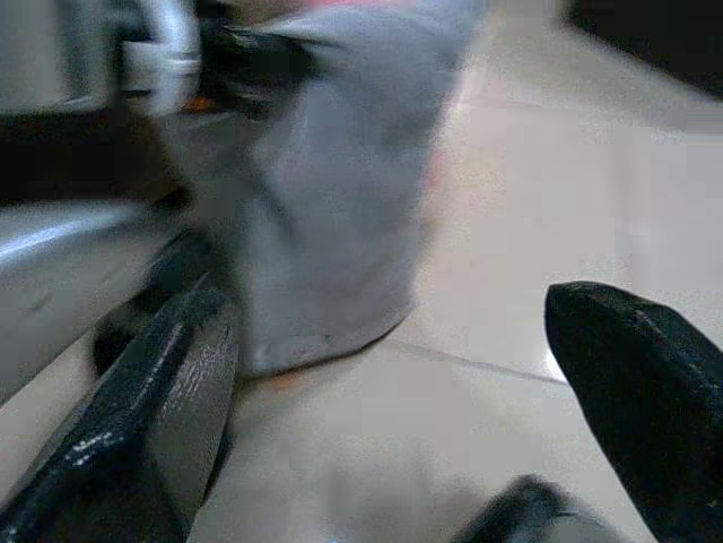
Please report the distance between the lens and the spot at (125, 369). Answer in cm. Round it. 7 cm, roughly.
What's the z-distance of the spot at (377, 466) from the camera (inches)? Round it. The spot at (377, 466) sits about 20 in away.
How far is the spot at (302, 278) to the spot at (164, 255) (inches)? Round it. The distance is about 6 in.
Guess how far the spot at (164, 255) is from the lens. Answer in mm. Approximately 339 mm.
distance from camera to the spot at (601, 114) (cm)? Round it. That's 84 cm.
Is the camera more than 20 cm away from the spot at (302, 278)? yes
